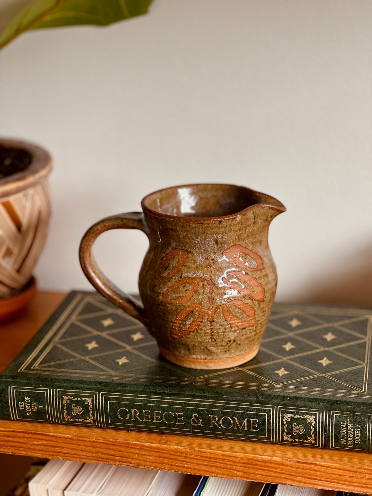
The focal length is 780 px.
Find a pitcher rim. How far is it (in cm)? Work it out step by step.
Pixel: (210, 218)
Edges: (141, 205), (282, 203)
Span in the image = sqrt((282 - 141)^2 + (205 - 203)^2) = 141 px
Actual span ≈ 10.2 cm
Distance = focal length * actual span / span in the image = 780 * 10.2 / 141 = 56.4 cm
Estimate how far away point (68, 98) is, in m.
0.766
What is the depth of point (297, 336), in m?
0.656
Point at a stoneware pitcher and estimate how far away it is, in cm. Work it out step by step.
Pixel: (199, 271)
Edges: (181, 187), (218, 367)
Span in the image = sqrt((218 - 181)^2 + (367 - 187)^2) = 184 px
Actual span ≈ 13.7 cm
Distance = focal length * actual span / span in the image = 780 * 13.7 / 184 = 58.1 cm
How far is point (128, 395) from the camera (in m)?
0.577
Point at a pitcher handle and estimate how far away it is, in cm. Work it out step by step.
Pixel: (96, 271)
Edges: (106, 217), (117, 306)
Span in the image = sqrt((117 - 106)^2 + (306 - 217)^2) = 90 px
Actual span ≈ 7.0 cm
Distance = focal length * actual span / span in the image = 780 * 7.0 / 90 = 60.7 cm
